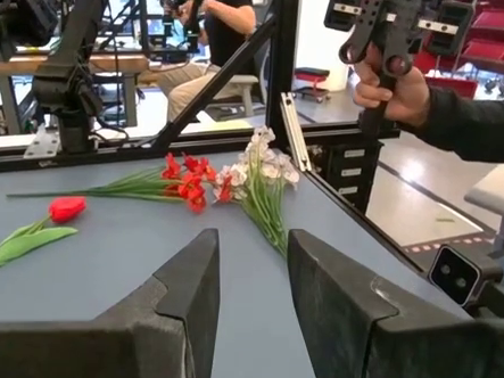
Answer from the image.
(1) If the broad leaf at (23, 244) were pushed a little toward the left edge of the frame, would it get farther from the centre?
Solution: yes
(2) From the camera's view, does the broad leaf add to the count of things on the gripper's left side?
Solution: yes
